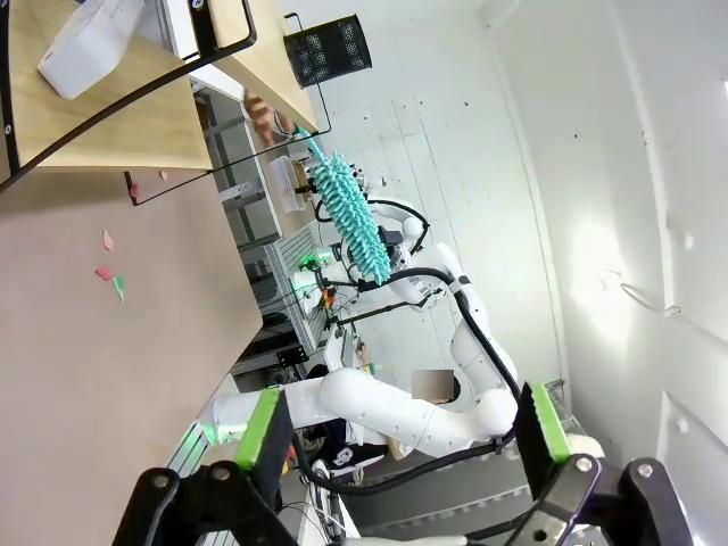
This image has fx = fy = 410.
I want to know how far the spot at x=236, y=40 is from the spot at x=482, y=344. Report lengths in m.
approx 0.830 metres
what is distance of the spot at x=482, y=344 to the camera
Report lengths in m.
0.909 metres, roughly.
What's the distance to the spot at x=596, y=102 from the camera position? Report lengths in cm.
Somewhere near 197.8 centimetres.
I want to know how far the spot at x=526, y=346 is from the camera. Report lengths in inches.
Maybe 148.7 inches.
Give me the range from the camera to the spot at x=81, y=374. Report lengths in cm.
Roughly 41.0 centimetres from the viewpoint.
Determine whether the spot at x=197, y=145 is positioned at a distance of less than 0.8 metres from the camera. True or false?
True
